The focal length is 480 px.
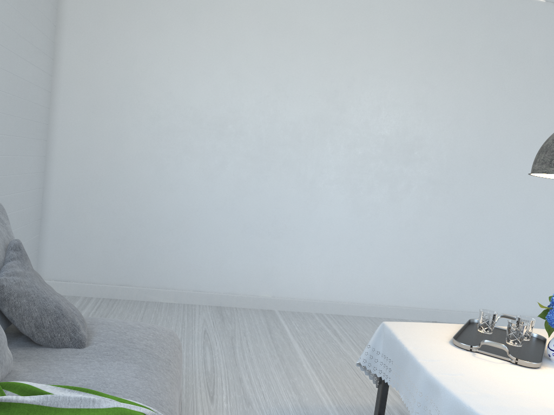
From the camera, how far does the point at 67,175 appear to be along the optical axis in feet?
14.9

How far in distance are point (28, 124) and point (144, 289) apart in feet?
6.04

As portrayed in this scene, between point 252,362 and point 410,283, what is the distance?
2.39 metres

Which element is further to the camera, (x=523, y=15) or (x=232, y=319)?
(x=523, y=15)

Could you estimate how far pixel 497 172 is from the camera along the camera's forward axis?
533cm

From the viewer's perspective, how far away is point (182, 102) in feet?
15.2

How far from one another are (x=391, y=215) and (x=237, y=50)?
7.67 feet

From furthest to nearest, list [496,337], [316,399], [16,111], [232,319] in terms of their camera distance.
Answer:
[232,319]
[16,111]
[316,399]
[496,337]

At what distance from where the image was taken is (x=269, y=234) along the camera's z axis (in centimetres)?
495

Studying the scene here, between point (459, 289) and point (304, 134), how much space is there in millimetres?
2488

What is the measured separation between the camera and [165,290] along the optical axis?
480cm

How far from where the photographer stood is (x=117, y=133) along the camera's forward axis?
4.57 metres

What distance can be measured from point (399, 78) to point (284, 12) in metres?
1.36

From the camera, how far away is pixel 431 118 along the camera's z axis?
5.11 metres

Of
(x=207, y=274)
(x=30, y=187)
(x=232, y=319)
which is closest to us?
(x=30, y=187)

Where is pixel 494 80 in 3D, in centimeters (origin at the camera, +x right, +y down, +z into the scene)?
(236, -147, 519)

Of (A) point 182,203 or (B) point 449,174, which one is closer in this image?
(A) point 182,203

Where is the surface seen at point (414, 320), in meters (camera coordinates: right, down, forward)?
(1.53, 1.16, 5.33)

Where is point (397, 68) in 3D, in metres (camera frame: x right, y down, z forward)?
(1.26, -1.54, 4.99)

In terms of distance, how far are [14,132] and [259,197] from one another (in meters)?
2.25

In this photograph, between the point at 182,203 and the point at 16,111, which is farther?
the point at 182,203

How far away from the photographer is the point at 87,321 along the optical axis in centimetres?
252

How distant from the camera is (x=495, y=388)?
1890 millimetres
